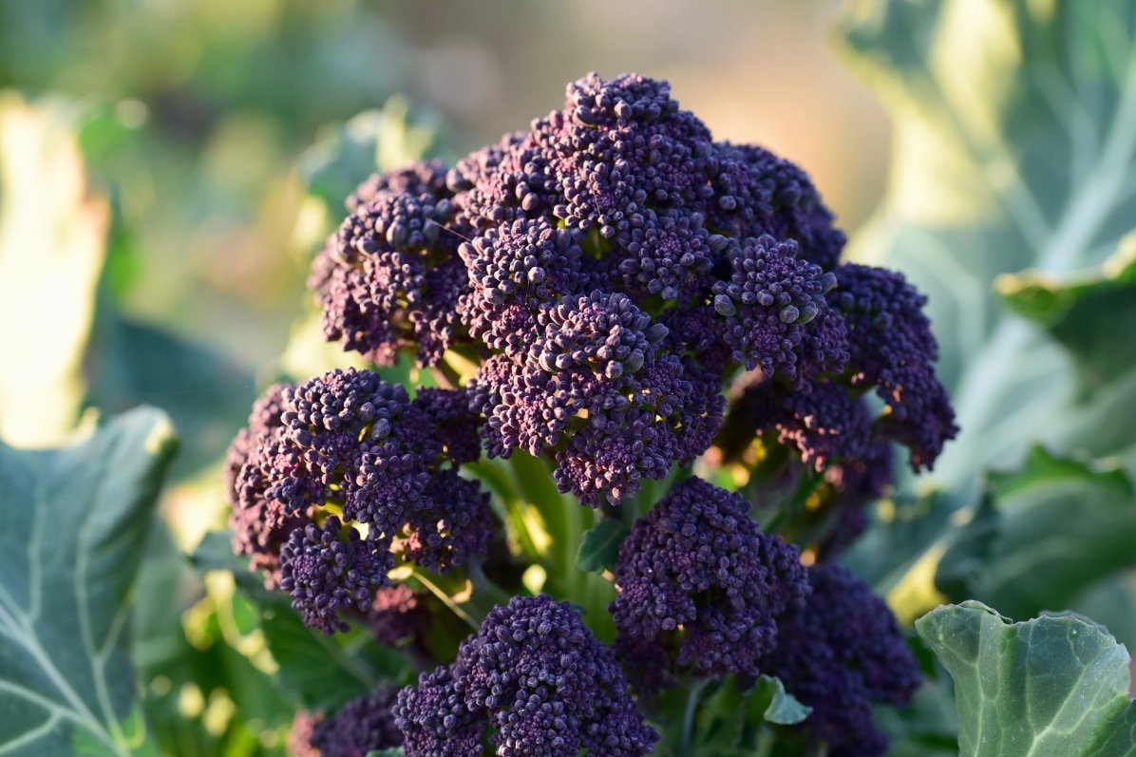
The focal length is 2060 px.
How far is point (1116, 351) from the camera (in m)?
0.454
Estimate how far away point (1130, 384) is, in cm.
45.7
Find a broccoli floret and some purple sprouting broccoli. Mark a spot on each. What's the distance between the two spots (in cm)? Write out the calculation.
Broccoli floret: at (351, 490), depth ≈ 33.9 cm
Purple sprouting broccoli: at (627, 293), depth ≈ 34.2 cm
Offset in the image plane ≈ 5.6 cm
Depth offset = 34.2 - 33.9 = 0.3 cm
Total distance = √(offset in the image plane² + depth offset²) = √(5.6² + 0.3²) = 5.6 cm
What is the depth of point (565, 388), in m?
0.328
